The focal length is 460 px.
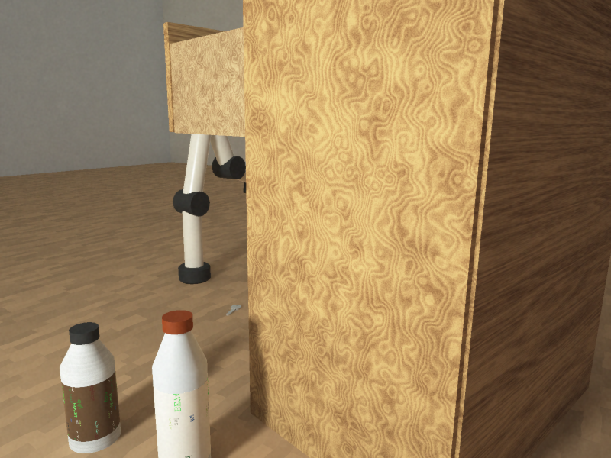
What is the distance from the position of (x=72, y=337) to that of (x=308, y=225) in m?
0.287

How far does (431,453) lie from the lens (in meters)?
0.393

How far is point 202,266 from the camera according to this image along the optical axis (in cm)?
107.1

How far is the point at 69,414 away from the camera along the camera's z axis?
1.681 ft

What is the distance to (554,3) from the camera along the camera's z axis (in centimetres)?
35.9

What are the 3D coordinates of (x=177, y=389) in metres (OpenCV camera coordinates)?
(-0.125, 0.157, 0.454)

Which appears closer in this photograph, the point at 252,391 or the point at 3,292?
the point at 252,391

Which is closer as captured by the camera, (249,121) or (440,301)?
(440,301)

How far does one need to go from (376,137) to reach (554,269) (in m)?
0.239

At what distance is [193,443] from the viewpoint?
47.4 centimetres

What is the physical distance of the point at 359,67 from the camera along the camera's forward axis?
388 mm

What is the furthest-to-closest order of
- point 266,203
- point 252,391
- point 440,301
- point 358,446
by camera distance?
1. point 252,391
2. point 266,203
3. point 358,446
4. point 440,301

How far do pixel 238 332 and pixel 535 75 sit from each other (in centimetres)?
62.7

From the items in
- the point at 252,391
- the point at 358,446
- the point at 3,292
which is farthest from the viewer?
the point at 3,292

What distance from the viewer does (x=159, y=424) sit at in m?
0.471

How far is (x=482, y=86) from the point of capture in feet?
1.035

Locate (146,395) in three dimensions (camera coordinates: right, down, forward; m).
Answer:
(-0.216, 0.226, 0.632)

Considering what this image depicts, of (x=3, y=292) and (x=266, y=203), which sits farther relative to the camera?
(x=3, y=292)

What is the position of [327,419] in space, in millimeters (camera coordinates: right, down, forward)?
(23, 199, 486)

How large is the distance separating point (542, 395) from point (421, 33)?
1.347 ft

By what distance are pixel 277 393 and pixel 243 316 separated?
1.166ft

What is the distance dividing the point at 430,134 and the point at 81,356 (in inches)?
16.76

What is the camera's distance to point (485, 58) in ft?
1.021
